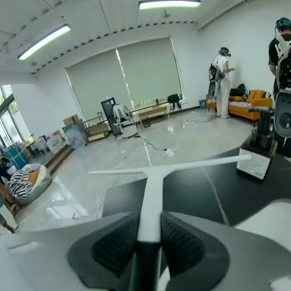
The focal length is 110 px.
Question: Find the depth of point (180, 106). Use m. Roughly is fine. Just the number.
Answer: 4.0

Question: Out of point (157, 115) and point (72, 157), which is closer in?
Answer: point (72, 157)

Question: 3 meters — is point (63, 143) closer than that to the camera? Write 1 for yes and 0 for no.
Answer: 0

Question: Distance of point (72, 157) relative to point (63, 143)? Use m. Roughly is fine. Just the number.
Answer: 1.2

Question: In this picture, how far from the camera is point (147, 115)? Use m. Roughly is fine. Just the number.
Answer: 3.5

